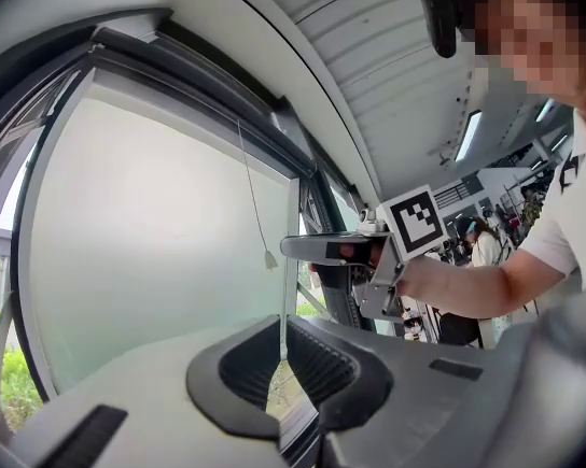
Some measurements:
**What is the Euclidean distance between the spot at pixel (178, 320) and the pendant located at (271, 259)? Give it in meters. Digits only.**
0.364

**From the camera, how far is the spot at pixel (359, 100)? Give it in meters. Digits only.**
1.324

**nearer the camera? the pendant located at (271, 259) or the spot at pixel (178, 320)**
spot at pixel (178, 320)

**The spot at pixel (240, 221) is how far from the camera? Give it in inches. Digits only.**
19.6

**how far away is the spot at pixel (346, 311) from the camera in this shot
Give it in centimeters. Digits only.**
53.0

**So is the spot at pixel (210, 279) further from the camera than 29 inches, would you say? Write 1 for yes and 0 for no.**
0

